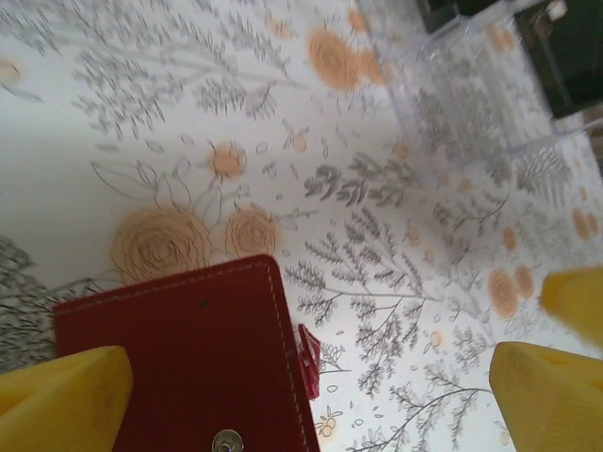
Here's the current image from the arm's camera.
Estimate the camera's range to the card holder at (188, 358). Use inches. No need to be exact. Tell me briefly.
The card holder at (188, 358) lies at roughly 5 inches from the camera.
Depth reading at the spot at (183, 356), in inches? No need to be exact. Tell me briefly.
Relative to the camera, the spot at (183, 356) sits at a depth of 5 inches.
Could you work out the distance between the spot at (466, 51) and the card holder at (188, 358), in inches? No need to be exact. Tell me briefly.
Straight-line distance, the spot at (466, 51) to the card holder at (188, 358): 15 inches.
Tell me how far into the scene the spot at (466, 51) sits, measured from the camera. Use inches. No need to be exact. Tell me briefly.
The spot at (466, 51) is at a depth of 14 inches.
